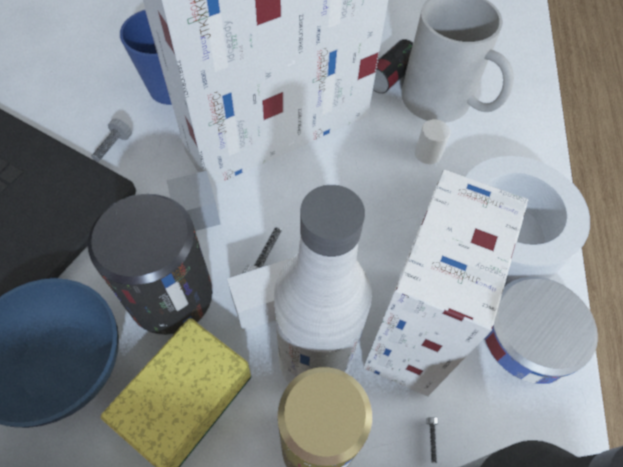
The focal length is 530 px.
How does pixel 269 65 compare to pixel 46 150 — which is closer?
pixel 269 65

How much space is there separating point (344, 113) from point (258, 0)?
189mm

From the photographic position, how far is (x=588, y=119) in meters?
1.479

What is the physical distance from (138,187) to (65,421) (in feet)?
0.732

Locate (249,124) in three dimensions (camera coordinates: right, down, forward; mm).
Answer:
(-57, -99, 483)

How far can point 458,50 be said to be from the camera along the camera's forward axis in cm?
49.3

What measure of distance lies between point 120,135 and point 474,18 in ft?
1.249

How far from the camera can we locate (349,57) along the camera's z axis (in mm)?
486

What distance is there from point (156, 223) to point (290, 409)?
0.167 metres

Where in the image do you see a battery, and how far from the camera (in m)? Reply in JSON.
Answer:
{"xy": [392, 66], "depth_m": 0.576}

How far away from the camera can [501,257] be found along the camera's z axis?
31.4 centimetres

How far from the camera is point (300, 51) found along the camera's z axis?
445 mm

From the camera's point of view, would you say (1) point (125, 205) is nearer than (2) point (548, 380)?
Yes

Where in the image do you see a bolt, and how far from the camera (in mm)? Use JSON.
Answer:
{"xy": [112, 137], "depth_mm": 535}

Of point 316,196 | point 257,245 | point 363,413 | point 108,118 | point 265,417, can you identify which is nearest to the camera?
point 316,196

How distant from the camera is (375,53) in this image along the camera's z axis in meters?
0.502

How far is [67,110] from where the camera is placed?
0.571m

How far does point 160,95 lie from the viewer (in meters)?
0.565

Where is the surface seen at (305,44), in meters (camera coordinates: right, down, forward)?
(-0.005, -0.158, 0.442)

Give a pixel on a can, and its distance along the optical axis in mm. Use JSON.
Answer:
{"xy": [152, 261], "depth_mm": 362}
